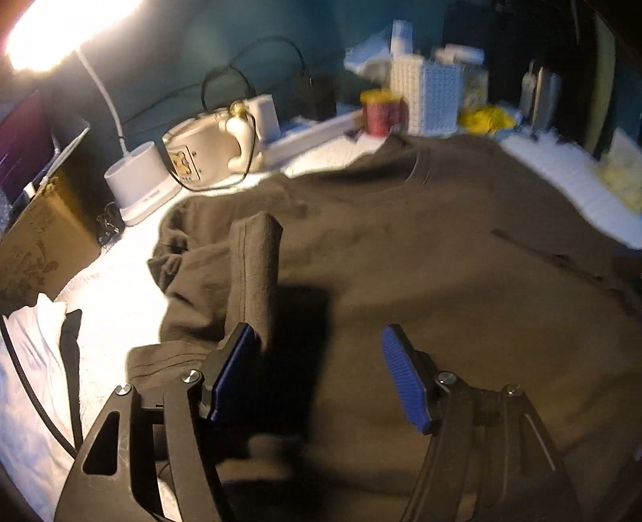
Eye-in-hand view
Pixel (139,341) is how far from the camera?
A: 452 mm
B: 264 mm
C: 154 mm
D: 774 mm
C

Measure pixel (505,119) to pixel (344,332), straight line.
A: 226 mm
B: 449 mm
B

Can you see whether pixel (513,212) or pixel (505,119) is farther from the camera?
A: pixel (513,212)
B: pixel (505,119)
B

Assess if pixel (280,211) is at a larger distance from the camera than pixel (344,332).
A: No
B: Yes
B

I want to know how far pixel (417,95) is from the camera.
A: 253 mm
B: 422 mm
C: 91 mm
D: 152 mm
A

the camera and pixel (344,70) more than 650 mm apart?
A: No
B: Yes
A

